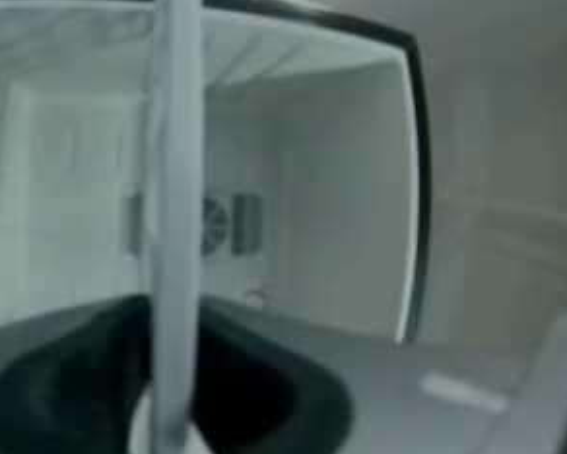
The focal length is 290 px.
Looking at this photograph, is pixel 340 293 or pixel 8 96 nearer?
pixel 8 96

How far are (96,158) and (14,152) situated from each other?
10.2cm

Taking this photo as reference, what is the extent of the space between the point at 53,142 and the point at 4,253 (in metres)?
0.150

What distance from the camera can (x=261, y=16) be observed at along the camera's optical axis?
0.182 meters

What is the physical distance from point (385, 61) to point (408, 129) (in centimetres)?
6.6

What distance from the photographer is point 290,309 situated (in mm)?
425

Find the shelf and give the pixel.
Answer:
(169, 138)

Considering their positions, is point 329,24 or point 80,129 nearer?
point 329,24

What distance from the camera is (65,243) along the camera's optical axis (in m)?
0.296

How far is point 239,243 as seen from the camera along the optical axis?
41.3 centimetres

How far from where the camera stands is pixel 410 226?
280 mm

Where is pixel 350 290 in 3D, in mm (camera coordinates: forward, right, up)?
(339, 72, -67)

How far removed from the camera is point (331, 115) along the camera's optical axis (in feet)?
1.092

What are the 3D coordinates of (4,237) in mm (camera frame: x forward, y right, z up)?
(226, -292, -31)

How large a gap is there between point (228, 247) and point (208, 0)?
30.8 cm

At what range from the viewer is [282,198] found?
0.436 meters

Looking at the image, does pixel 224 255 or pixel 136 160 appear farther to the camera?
pixel 224 255

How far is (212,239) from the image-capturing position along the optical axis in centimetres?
38.8
